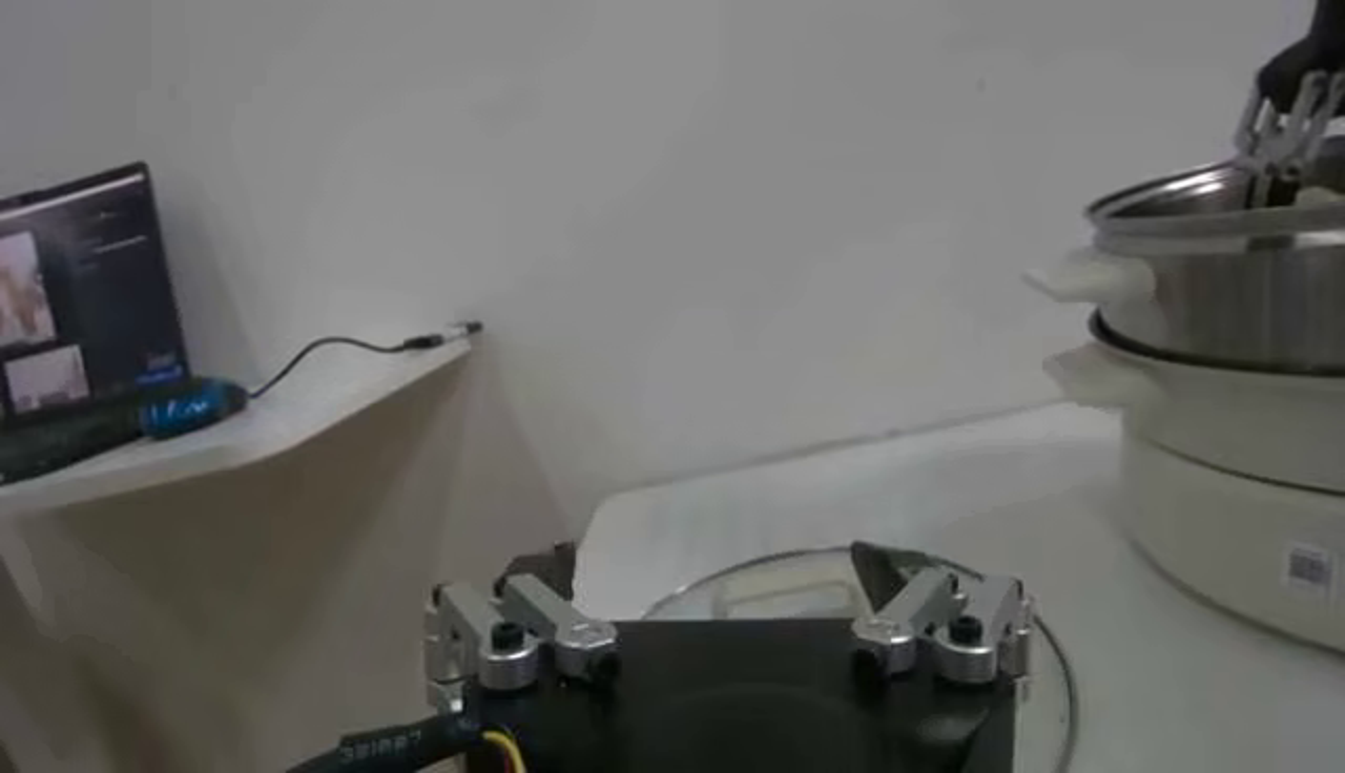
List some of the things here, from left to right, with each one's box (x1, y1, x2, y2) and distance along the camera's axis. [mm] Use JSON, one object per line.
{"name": "laptop", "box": [0, 164, 191, 483], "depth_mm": 735}
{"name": "white electric steamer pot", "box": [1026, 141, 1345, 649], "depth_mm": 321}

